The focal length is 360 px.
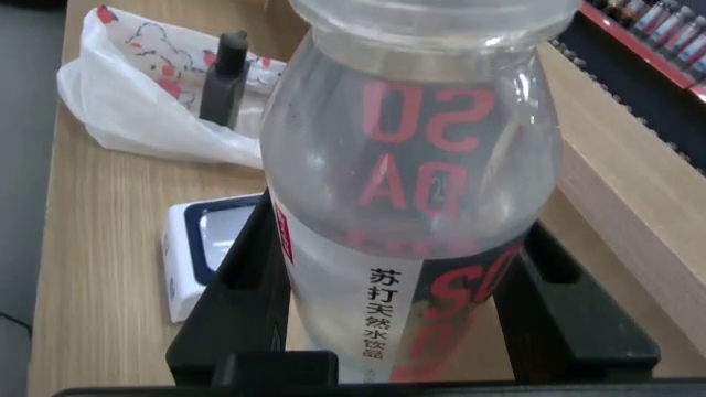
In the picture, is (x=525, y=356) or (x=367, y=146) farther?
(x=525, y=356)

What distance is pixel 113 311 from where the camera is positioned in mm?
297

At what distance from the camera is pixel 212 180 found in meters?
0.429

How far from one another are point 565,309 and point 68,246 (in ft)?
1.250

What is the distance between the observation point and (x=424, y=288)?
0.243 ft

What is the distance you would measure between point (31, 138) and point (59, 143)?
1057 millimetres

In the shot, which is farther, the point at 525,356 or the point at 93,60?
the point at 93,60

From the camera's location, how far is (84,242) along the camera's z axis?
32.3 cm

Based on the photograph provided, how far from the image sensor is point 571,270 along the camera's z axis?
0.272 ft

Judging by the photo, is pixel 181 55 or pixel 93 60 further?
pixel 181 55

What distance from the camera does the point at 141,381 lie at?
27.0 centimetres

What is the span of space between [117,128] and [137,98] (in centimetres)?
4.3

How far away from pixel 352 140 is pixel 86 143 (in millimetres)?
438

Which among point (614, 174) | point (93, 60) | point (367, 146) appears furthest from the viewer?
point (93, 60)

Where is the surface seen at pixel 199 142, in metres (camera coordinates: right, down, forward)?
(-0.168, -0.057, 0.398)

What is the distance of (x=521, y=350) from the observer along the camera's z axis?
86 millimetres

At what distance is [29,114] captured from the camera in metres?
1.195

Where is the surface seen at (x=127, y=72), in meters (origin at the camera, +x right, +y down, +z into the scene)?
(-0.219, -0.119, 0.352)

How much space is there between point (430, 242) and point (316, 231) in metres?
0.022

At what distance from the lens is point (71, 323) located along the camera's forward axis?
27.9cm

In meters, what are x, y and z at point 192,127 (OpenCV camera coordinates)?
(-0.172, -0.072, 0.391)

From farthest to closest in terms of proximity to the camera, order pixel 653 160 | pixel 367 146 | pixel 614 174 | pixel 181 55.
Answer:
pixel 181 55 → pixel 653 160 → pixel 614 174 → pixel 367 146

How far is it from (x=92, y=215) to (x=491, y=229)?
38.8 cm
